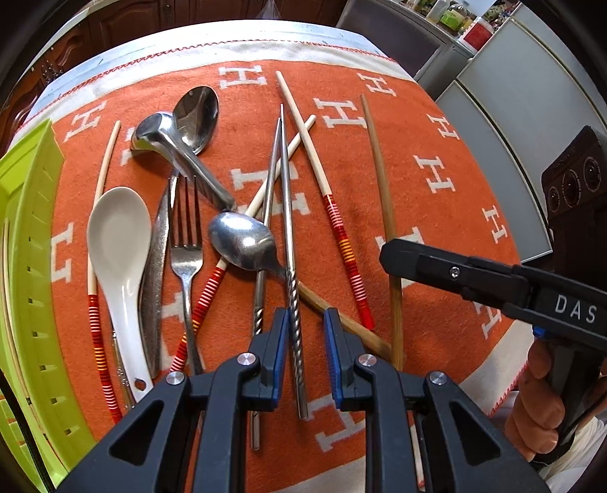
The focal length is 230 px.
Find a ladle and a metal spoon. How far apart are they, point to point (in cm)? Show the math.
Ladle: pixel (167, 140), depth ~ 11.7 cm
Metal spoon: pixel (243, 241), depth ~ 11.8 cm
Gap in the image plane ~ 8.6 cm
Depth gap = 11.8 - 11.7 = 0.1 cm
Total distance = sqrt(gap in the image plane**2 + depth gap**2) = sqrt(8.6**2 + 0.1**2) = 8.6 cm
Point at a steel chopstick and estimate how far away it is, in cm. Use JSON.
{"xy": [288, 212], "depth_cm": 14.3}
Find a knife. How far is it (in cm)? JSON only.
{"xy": [158, 266], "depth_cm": 11.6}
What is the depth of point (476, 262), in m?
0.079
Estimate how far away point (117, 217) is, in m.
0.101
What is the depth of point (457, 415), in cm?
4.9
